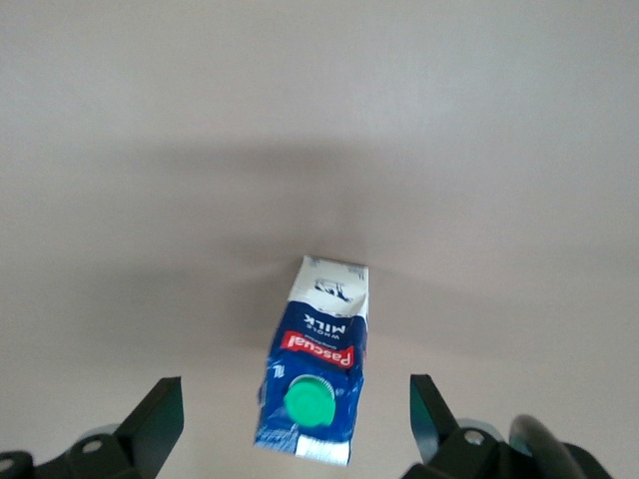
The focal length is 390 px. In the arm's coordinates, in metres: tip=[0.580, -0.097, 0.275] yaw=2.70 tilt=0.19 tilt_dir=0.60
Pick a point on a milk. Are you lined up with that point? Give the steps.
Milk: pixel (315, 370)
Going straight down, the gripper lands at: (334, 224)
Gap right in the picture ≈ -0.002 m
Gap up in the picture ≈ -0.062 m
Picture right, in the arm's axes = (cos(yaw), sin(yaw)) = (cos(2.70), sin(2.70)) = (-0.904, 0.427)
Picture up, in the arm's axes = (-sin(yaw), cos(yaw)) = (-0.427, -0.904)
Move = gap right * picture right + gap up * picture up = -0.002 * (-0.904, 0.427) + (-0.062) * (-0.427, -0.904) = (0.028, 0.055) m
Goal = tip + move = (0.580, -0.097) + (0.028, 0.055) = (0.608, -0.042) m
Distance to move = sqrt(0.028^2 + 0.055^2) = 0.062 m
Lined up (within 0.02 m)? 0.062 >= 0.02, so no
